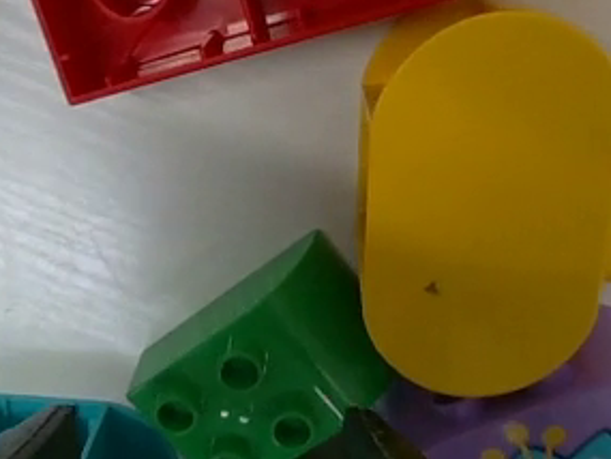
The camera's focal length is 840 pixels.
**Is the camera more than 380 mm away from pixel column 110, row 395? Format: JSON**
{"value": false}

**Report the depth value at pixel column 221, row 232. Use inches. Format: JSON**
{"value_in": 6.6}

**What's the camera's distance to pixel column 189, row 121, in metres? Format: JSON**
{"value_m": 0.161}

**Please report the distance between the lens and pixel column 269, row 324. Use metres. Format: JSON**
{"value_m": 0.155}

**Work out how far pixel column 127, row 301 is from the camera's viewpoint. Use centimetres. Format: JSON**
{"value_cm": 17.4}

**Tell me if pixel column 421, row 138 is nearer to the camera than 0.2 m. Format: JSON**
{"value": true}

